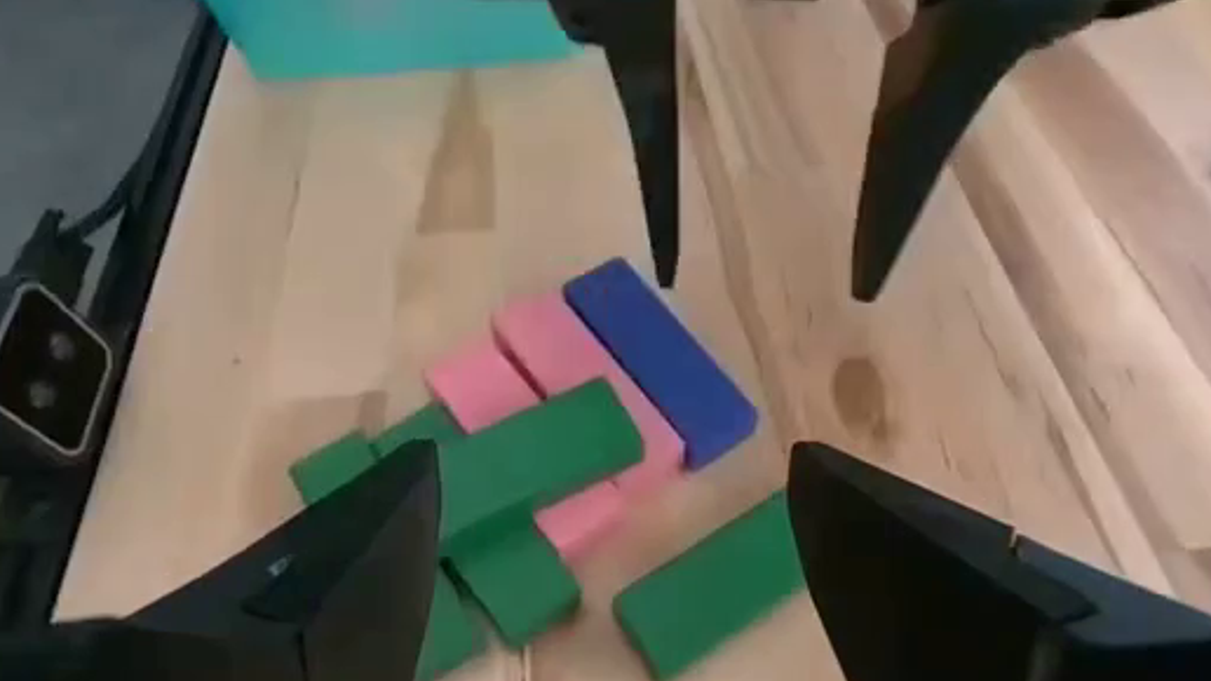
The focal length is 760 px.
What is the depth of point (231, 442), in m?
0.250
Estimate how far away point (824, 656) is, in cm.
20.1
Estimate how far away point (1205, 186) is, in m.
0.287
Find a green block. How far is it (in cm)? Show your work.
Pixel: (712, 590)
Edge pixels: (693, 547), (745, 628)
Apparent size = √((745 - 693)² + (628 - 547)²) = 96 px
Actual size ≈ 2.4 cm
Distance from the camera = focal length × actual size / apparent size = 760 × 2.4 / 96 = 19.0 cm
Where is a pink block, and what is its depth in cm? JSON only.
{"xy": [550, 341], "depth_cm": 24.4}
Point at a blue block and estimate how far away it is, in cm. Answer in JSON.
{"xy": [623, 308], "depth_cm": 25.0}
